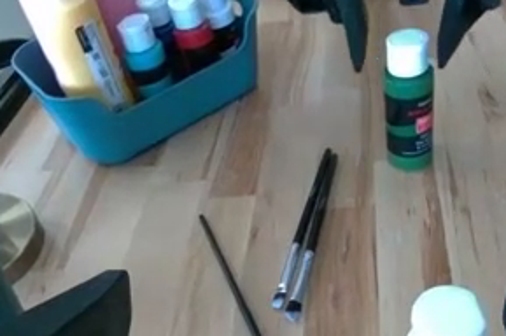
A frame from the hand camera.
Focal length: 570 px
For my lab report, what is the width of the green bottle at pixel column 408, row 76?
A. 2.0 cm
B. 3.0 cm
B.
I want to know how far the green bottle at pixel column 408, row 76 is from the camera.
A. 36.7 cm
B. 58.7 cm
A.
